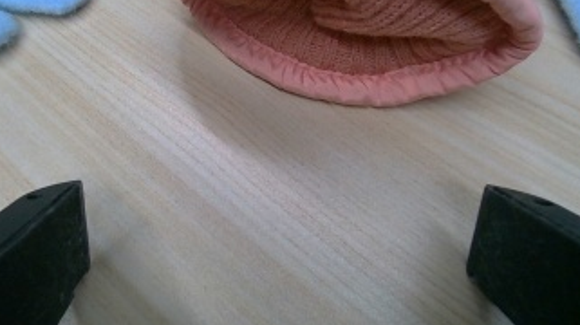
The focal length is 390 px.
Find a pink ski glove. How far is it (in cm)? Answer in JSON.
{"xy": [347, 31], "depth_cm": 10.3}
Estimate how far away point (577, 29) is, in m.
0.129
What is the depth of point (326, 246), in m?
0.099
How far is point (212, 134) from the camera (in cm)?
11.4
